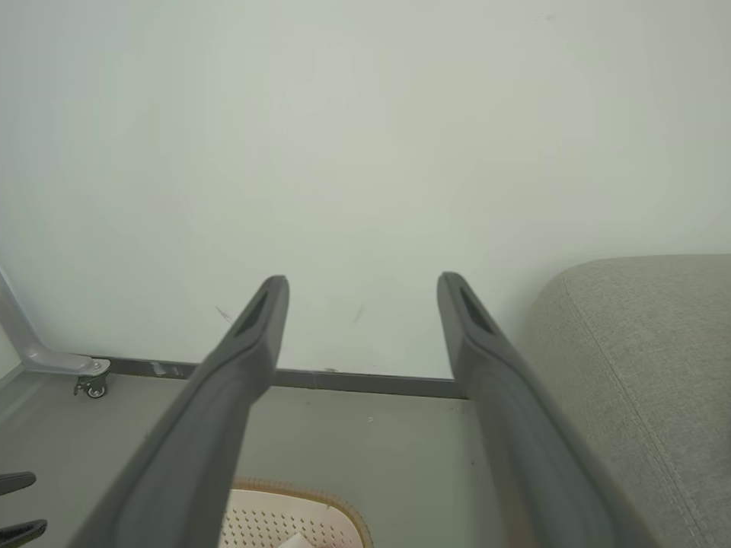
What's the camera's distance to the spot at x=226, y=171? 21.6 inches
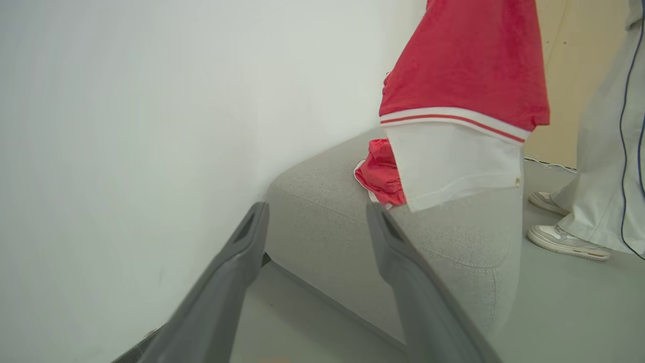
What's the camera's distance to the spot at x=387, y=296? 18.4 inches
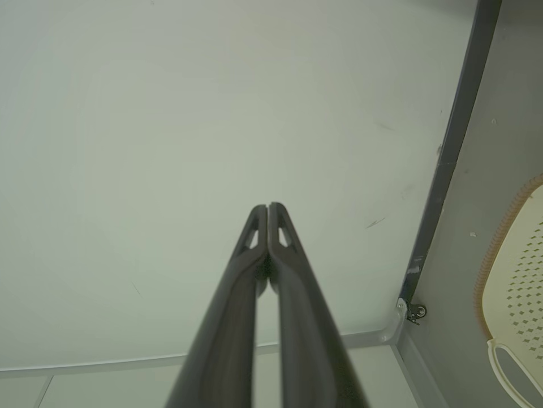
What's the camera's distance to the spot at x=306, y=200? 26.5 inches
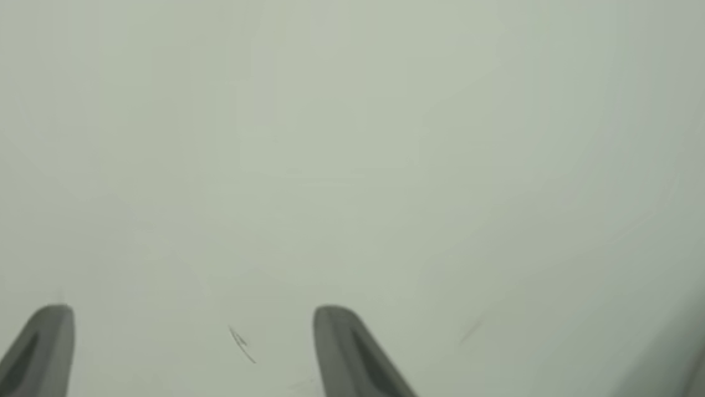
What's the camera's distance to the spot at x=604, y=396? 32.4 inches
